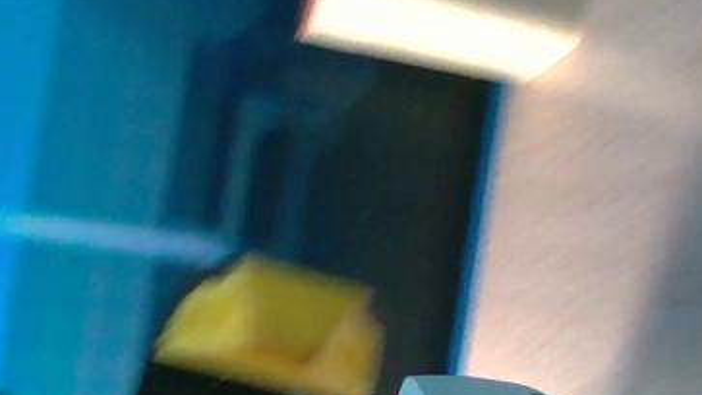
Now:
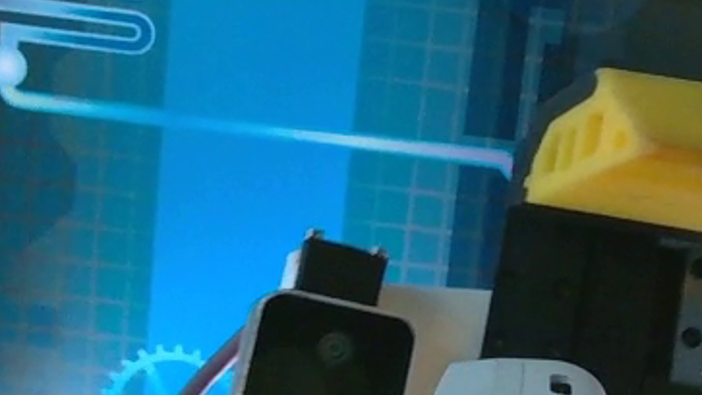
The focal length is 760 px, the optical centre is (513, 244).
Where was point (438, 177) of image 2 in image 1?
[124, 271]
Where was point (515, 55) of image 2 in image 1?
[222, 141]
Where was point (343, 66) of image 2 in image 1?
[13, 140]
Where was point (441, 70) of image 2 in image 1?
[136, 152]
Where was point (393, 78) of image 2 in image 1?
[77, 157]
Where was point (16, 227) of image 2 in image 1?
out of view
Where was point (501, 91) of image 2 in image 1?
[205, 179]
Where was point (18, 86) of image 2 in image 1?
out of view
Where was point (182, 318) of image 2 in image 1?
out of view
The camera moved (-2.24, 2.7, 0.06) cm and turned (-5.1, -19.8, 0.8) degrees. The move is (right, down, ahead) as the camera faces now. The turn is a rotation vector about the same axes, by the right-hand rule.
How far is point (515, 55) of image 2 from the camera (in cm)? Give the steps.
Same point in image 1: (222, 141)
Lens distortion: small
Without the rotation = (222, 141) rotated by (5.1, 19.8, -0.8) degrees = (494, 82)
Shift in y = 82 - 55 = 27 px
Pixels from centre = 82 - 244 = -162 px
Depth = (focal length × move down - pixels from centre × move ahead) / shift = (760 × 2.7 - (-162) × 0.06) / 27 = (2052 - (-9.72)) / 27 = 2061.72 / 27 = 76.4 cm
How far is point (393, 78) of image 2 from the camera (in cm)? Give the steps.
Same point in image 1: (77, 157)
Lens distortion: small
Without the rotation = (77, 157) rotated by (5.1, 19.8, -0.8) degrees = (374, 105)
Shift in y = 105 - 78 = 27 px
Pixels from centre = 105 - 244 = -139 px
Depth = (focal length × move down - pixels from centre × move ahead) / shift = (760 × 2.7 - (-139) × 0.06) / 27 = (2052 - (-8.34)) / 27 = 2060.34 / 27 = 76.3 cm
